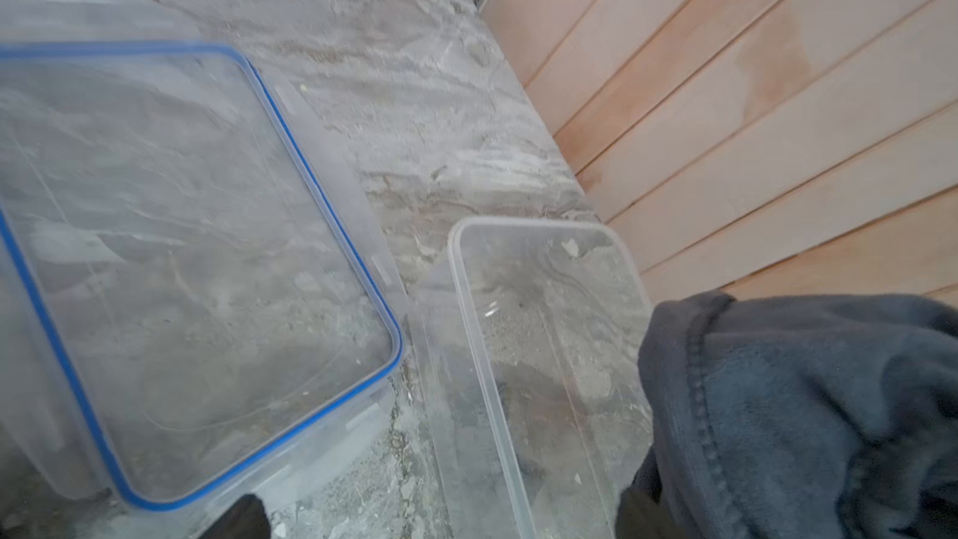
In the gripper's forward direction, the gap from the tips to the grey cloth seen at (842, 455) measures 3.2 cm.
Depth-wise, along the approach, the lid seen at (213, 317) lies in front of the fingers by 11.8 cm.
The side-to-side move that centers the gripper on the lid seen at (213, 317) is 11.9 cm to the left.
The horizontal offset in the image from the tool tip to the grey cloth seen at (842, 455) is 13.1 cm to the right.
